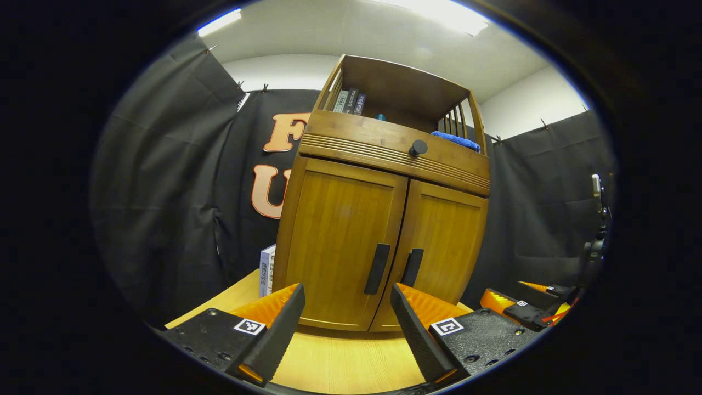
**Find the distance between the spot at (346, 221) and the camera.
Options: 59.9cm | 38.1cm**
38.1cm

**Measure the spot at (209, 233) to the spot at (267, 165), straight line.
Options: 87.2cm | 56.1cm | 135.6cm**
56.1cm

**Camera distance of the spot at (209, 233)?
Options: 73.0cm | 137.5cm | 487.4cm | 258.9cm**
73.0cm

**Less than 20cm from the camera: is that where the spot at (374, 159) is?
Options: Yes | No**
No

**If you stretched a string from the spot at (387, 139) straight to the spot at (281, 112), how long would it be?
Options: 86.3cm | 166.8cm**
86.3cm

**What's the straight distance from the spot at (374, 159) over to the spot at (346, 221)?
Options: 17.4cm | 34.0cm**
17.4cm

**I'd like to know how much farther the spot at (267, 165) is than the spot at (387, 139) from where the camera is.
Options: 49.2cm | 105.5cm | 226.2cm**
49.2cm

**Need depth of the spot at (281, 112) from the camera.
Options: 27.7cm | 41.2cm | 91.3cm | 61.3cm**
91.3cm

